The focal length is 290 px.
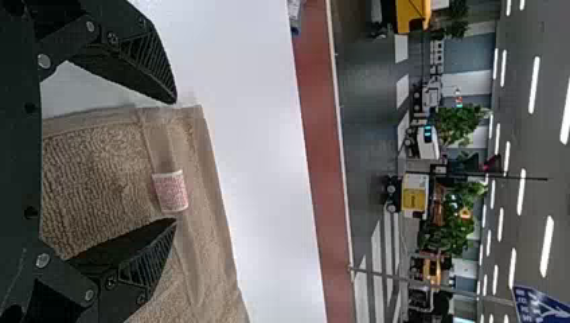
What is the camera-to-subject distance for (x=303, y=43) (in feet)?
7.349

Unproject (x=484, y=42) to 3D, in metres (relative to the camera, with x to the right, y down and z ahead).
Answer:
(7.570, -4.473, 10.935)

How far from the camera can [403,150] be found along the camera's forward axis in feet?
22.048

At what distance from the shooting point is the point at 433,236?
9.251 metres

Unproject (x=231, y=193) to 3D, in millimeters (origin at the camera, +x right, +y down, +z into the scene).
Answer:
(-48, 30, 264)

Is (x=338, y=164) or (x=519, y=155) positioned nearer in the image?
(x=338, y=164)

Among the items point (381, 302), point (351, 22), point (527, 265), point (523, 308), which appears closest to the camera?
point (523, 308)

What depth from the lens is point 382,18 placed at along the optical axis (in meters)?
4.073

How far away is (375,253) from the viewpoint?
4540mm

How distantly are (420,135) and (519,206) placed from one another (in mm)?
3009

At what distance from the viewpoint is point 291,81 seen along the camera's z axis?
353 mm

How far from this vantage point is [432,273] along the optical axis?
7.502 metres

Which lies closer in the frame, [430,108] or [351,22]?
[351,22]

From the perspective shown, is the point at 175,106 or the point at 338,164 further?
the point at 338,164

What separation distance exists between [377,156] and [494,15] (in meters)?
10.025

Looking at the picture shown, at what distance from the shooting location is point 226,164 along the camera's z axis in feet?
0.838

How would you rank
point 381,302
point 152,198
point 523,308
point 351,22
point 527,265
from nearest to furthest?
point 152,198 → point 523,308 → point 351,22 → point 381,302 → point 527,265

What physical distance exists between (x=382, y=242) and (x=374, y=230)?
26.54 inches

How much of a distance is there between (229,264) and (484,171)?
6516 mm

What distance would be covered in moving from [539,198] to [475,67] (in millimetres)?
7627

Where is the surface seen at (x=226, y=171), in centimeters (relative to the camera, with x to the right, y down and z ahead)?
(-5.1, 1.0, 25.6)

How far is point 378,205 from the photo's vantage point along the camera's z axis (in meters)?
4.708

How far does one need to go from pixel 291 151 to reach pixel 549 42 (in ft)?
25.296
